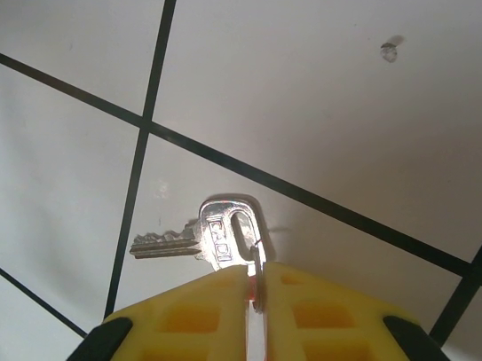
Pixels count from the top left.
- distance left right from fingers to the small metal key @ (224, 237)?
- For the small metal key @ (224, 237): 1.0 centimeters to the left.
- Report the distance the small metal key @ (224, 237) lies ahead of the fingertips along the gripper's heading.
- 1.8 centimeters ahead.
